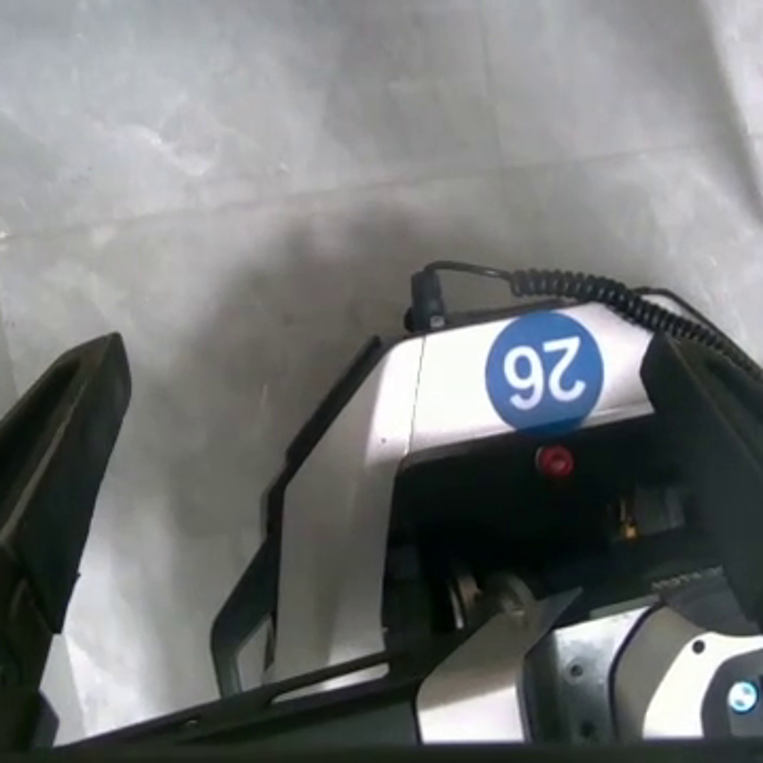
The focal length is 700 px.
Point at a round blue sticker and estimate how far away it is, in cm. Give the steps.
Position in the image: (545, 367)
Endpoints: (544, 312), (544, 429)
Span in the image = 429 − 312 = 117 px
Physical span ≈ 9.0 cm
Depth = focal length × physical span / span in the image = 700 × 9.0 / 117 = 53.8 cm
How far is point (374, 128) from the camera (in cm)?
72.5
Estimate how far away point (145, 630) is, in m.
0.751
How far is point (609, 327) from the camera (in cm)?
53.3
